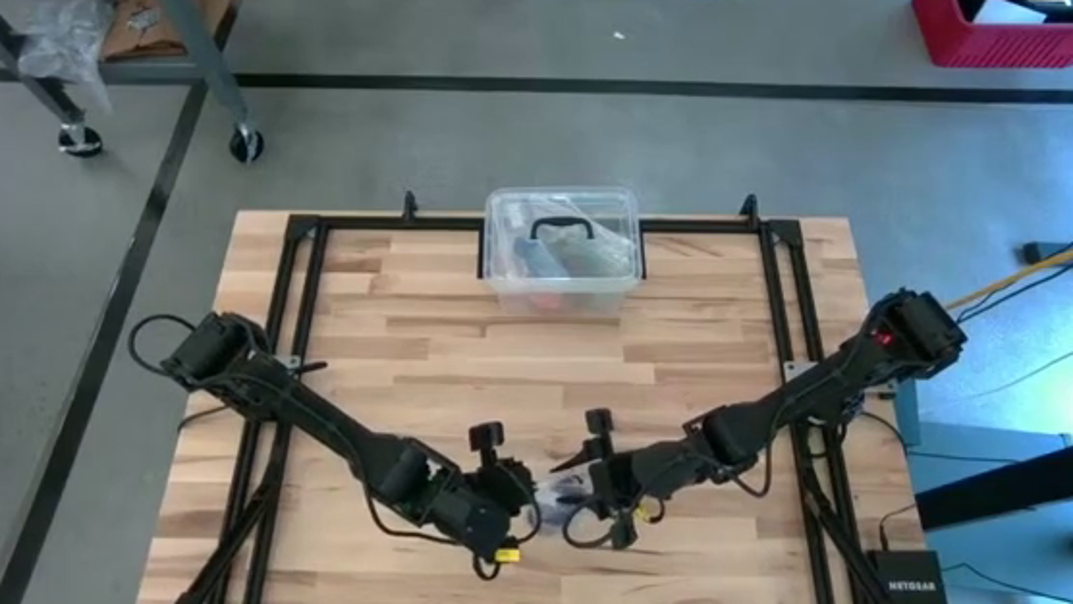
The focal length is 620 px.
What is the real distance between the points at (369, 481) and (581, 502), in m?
0.296
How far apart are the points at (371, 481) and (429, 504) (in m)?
0.072
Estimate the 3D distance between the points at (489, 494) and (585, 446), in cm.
14.2
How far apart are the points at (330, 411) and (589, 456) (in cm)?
33.8
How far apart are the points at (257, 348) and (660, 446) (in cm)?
46.0
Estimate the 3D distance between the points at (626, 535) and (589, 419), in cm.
15.3
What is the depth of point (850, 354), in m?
0.676
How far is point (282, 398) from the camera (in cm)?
65.3
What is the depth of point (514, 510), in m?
0.817
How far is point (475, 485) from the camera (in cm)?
77.3
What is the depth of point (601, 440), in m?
0.818
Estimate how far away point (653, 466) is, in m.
0.706
